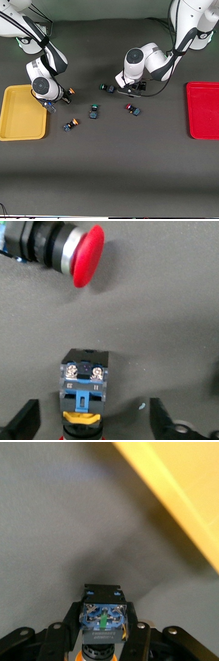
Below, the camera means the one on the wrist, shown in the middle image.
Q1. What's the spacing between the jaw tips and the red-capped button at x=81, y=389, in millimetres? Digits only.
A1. 49

